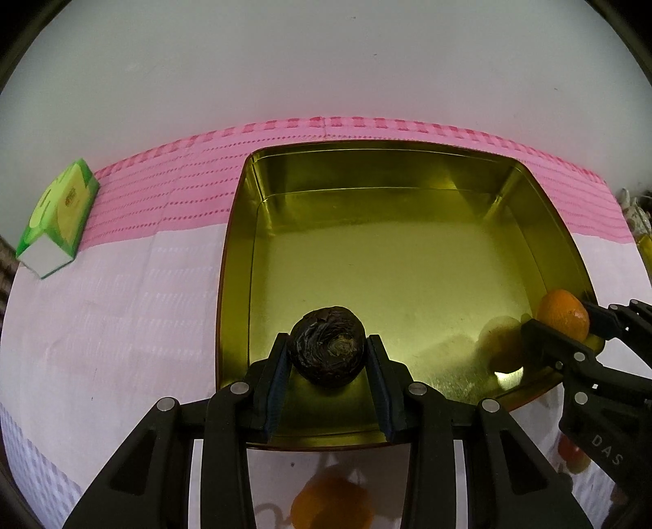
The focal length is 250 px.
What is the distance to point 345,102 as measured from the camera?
0.229 m

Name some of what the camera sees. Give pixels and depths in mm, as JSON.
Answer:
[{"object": "gold metal tin", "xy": [241, 244], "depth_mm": 139}, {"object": "pink-and-white woven cloth", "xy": [122, 305], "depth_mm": 146}]

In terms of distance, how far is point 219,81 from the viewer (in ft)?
0.624

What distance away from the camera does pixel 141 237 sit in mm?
177

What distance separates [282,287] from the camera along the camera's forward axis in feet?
0.502

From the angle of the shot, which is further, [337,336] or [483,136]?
[483,136]

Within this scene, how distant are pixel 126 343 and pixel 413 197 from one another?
246mm

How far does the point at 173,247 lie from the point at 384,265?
158 millimetres

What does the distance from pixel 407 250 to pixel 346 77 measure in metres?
0.199

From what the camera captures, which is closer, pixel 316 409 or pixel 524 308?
pixel 316 409

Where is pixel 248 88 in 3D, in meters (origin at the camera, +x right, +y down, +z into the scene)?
(-0.083, -0.203, 0.205)

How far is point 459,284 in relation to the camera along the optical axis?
15.3 centimetres

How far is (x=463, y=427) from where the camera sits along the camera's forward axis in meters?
0.060

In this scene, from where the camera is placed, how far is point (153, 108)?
0.195 m

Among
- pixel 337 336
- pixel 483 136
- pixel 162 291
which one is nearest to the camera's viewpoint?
pixel 337 336

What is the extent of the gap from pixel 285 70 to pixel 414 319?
26.2 centimetres

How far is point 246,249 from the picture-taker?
0.149 m

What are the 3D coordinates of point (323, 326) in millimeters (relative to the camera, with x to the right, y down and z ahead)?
(-1, 21, 104)
